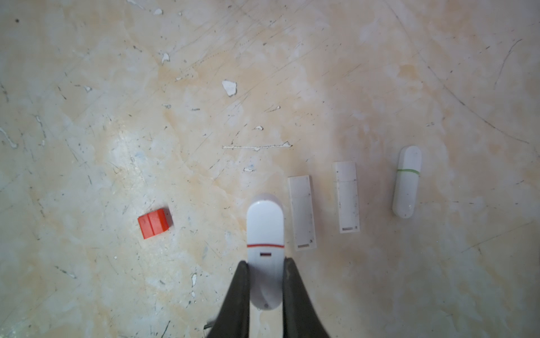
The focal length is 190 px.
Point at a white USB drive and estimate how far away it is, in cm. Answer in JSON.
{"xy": [265, 228], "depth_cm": 8.7}
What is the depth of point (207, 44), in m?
0.158
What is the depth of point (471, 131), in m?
0.184
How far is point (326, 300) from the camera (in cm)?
16.2
